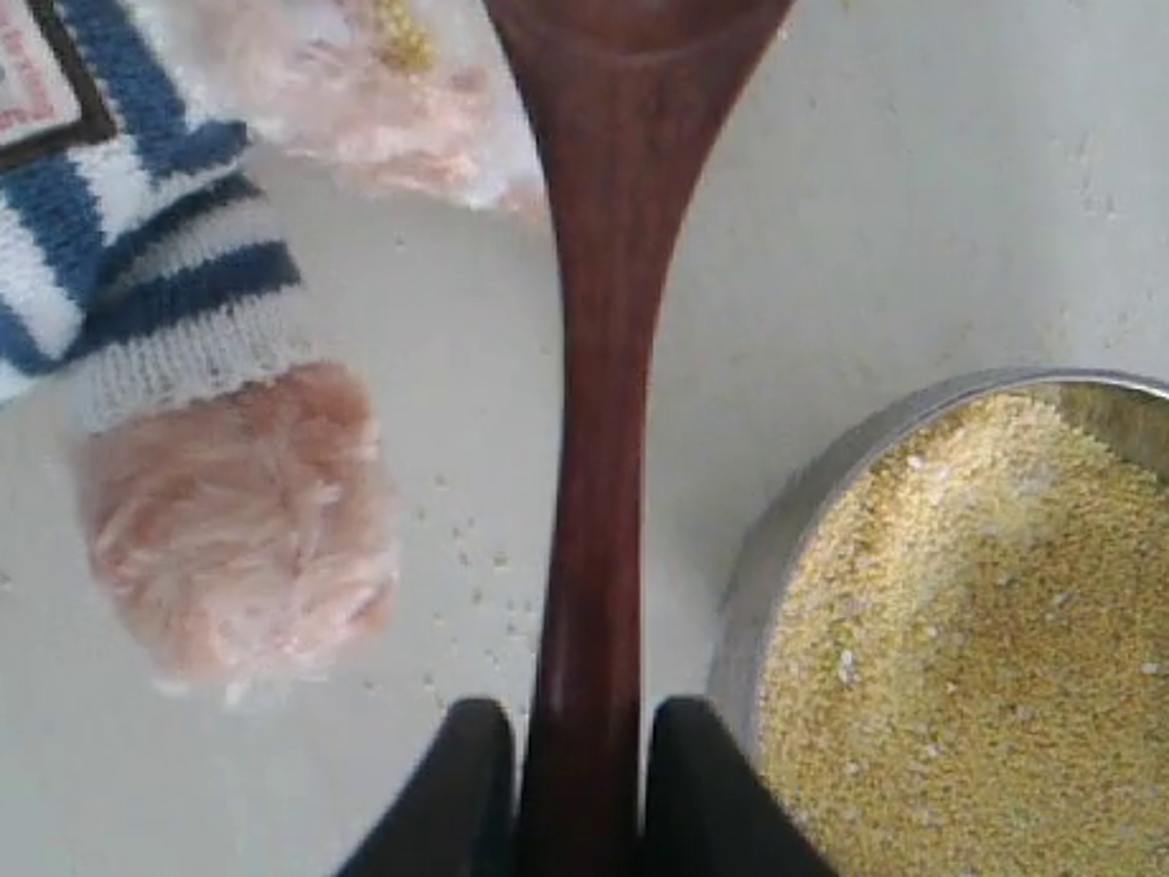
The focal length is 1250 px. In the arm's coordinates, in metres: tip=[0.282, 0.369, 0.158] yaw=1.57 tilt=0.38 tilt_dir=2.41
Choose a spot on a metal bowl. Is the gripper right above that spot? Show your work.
Metal bowl: pixel (1155, 423)
Spot straight below the gripper: (580, 789)
Error right in the picture ~ 0.154 m
Error up in the picture ~ 0.032 m
Picture right, in the arm's axes = (cos(yaw), sin(yaw)) = (cos(1.57), sin(1.57)) = (0.001, 1.000)
Picture up, in the arm's axes = (-sin(yaw), cos(yaw)) = (-1.000, 0.001)
Move = error right * picture right + error up * picture up = 0.154 * (0.001, 1.000) + 0.032 * (-1.000, 0.001) = (-0.032, 0.154) m
Goal = tip + move = (0.282, 0.369) + (-0.032, 0.154) = (0.250, 0.523) m
Distance to move = sqrt((-0.032)**2 + 0.154**2) = 0.157 m
Lined up (within 0.02 m)? 0.157 >= 0.02, so no
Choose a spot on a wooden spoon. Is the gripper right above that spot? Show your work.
Wooden spoon: pixel (634, 52)
Spot straight below the gripper: (580, 789)
Error right in the picture ~ 0.004 m
Error up in the picture ~ 0.070 m
Picture right, in the arm's axes = (cos(yaw), sin(yaw)) = (cos(1.57), sin(1.57)) = (0.001, 1.000)
Picture up, in the arm's axes = (-sin(yaw), cos(yaw)) = (-1.000, 0.001)
Move = error right * picture right + error up * picture up = 0.004 * (0.001, 1.000) + 0.070 * (-1.000, 0.001) = (-0.070, 0.004) m
Goal = tip + move = (0.282, 0.369) + (-0.070, 0.004) = (0.212, 0.373) m
Distance to move = sqrt((-0.070)**2 + 0.004**2) = 0.070 m
Lined up (within 0.02 m)? 0.070 >= 0.02, so no
